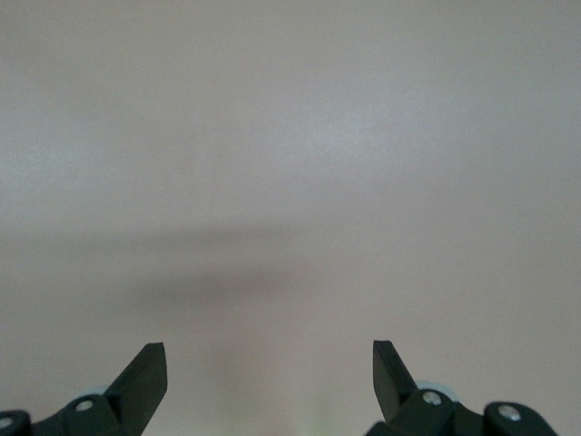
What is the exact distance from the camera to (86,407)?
0.341 ft

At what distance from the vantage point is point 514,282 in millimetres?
630

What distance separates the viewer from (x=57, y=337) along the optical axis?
0.659 m

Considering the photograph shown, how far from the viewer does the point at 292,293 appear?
64.0 centimetres

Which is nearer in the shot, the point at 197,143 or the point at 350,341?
the point at 197,143

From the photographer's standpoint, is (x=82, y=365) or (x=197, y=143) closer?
(x=197, y=143)

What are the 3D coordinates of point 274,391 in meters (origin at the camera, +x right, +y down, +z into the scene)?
(-0.035, 0.329, 0.667)

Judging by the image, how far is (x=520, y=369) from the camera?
0.653 meters

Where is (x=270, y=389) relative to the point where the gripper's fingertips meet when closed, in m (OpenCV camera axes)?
(-0.031, 0.264, 0.503)

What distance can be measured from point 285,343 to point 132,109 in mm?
498

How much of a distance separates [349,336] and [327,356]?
0.058 metres

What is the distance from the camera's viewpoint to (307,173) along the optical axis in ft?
1.999

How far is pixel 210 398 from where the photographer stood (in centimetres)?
67.1

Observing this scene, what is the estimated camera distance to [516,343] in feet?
2.121

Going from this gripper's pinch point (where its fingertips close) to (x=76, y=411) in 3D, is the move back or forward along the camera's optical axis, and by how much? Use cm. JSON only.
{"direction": "back", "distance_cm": 6.1}

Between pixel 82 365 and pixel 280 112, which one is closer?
pixel 280 112

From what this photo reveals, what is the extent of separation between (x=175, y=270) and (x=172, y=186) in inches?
5.95

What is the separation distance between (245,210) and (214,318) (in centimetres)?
21.0

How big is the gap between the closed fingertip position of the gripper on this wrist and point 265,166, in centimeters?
47.1

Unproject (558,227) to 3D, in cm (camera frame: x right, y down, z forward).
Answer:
(47.0, 1.4, 61.5)

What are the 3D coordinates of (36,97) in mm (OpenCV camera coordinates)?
(-440, -209, 598)

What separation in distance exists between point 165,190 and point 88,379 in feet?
1.313

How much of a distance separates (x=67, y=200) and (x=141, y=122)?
0.195 metres

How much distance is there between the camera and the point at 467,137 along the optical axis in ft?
1.955

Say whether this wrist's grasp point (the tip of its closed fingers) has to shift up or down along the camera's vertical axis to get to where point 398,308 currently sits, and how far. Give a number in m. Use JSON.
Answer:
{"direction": "down", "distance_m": 0.103}
